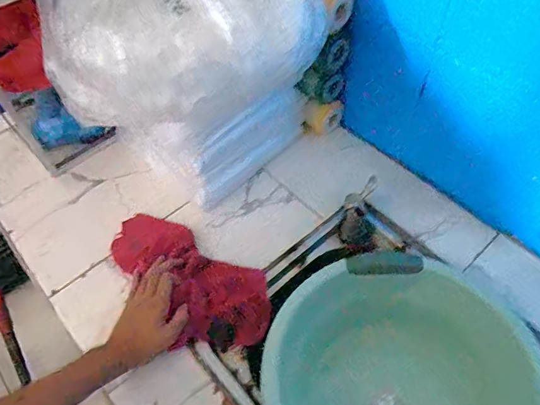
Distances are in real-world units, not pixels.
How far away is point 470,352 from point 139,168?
0.57m

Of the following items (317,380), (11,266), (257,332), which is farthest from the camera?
(11,266)

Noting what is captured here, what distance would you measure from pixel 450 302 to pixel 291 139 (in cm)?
37.8

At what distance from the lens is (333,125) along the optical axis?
0.79 metres

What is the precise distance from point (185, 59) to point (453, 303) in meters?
0.49

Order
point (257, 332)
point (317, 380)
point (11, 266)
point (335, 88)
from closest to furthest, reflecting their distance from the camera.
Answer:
point (317, 380), point (257, 332), point (335, 88), point (11, 266)

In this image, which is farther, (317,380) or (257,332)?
(257,332)

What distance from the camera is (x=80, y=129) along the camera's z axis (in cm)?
78.7

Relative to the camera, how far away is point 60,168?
0.77 metres

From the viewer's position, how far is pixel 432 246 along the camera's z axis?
64.7 centimetres

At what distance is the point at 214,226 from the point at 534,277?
503mm

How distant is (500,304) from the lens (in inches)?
23.41

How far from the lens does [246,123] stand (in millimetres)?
659

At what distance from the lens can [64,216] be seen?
2.448 ft

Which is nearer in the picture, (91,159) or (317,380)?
(317,380)

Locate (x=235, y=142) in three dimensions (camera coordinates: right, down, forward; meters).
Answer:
(-0.055, -0.095, 0.673)

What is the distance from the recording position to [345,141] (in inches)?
30.67

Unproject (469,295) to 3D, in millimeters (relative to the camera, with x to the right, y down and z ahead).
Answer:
(291, 136, 604)

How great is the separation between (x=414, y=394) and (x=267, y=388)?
0.19 meters

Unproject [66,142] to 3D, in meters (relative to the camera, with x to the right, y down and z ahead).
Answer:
(-0.383, -0.114, 0.805)

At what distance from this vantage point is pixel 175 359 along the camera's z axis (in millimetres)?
559

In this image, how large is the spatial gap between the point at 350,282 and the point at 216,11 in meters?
0.40
